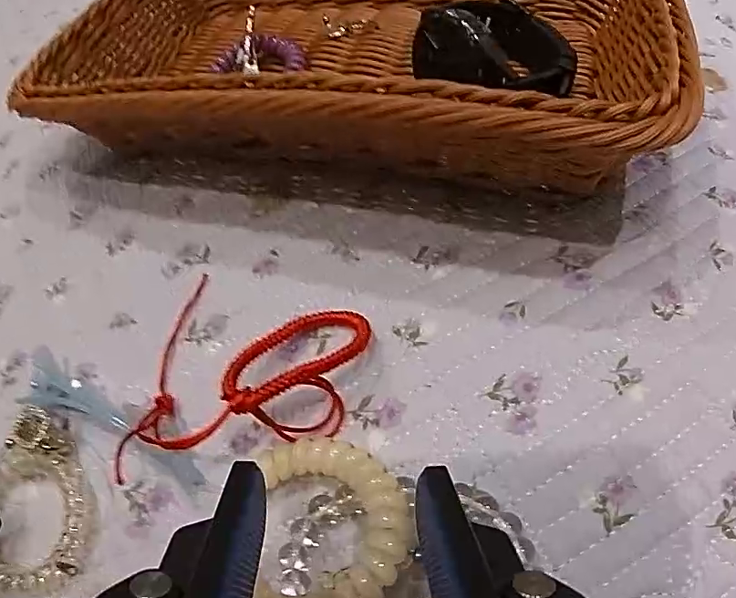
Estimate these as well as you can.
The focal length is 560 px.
Let me know the depth of the black watch @ column 492, row 49.

7.0 inches

What's the straight distance from the blue hair clip @ column 68, row 396 over to the black watch @ column 492, row 49?

7.5 inches

Quick check: how far is the point at column 701, row 231 from the point at column 606, row 154?

2.7 inches

